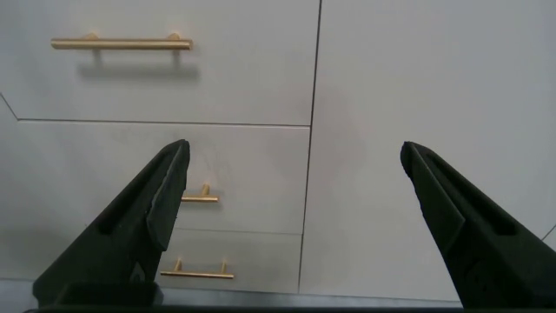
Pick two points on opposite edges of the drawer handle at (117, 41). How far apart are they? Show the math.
True span ≈ 14.1 cm
Endpoints: (50, 41), (192, 41)
Apparent span = 192 − 50 = 142 px
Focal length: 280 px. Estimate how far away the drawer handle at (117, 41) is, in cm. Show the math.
Depth = focal length × true span ÷ apparent span = 280 × 14.1 ÷ 142 = 27.8 cm
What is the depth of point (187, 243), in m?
0.561
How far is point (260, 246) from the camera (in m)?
0.562
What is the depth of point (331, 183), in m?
0.443
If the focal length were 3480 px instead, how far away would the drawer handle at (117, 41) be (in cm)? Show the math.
Depth = focal length × true span ÷ apparent span = 3480 × 14.1 ÷ 142 = 345.5 cm
